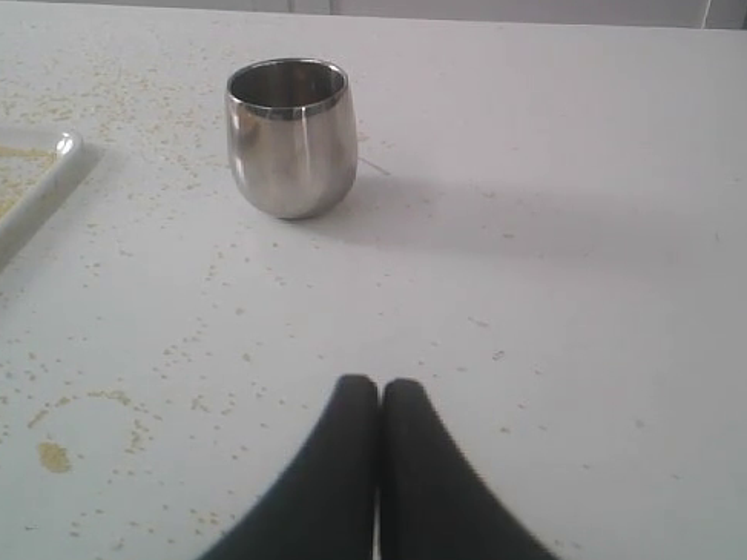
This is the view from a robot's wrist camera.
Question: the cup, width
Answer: 7.7 cm.

